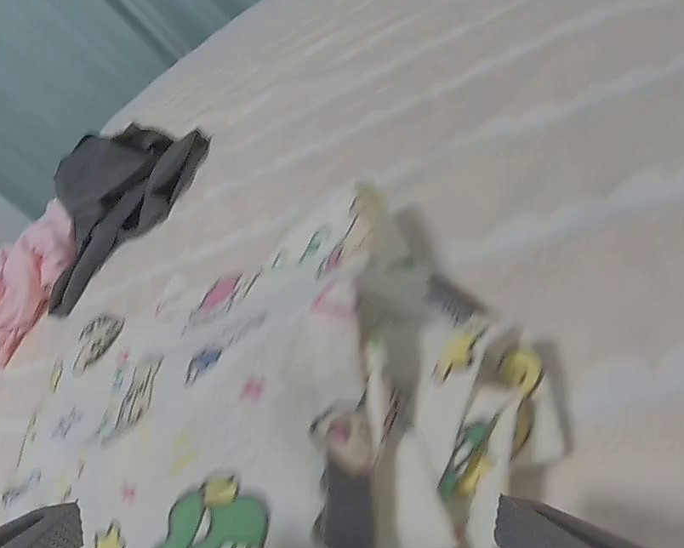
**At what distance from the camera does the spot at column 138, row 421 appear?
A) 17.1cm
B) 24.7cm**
A

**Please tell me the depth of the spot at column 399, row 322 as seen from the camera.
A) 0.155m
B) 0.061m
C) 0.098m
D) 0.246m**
A

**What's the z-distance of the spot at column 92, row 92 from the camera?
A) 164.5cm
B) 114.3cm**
A

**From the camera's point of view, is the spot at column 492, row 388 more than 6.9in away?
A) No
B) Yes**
A

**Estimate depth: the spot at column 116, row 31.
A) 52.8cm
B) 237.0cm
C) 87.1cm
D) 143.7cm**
D

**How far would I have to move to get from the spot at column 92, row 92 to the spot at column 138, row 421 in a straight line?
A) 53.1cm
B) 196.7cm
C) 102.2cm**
B

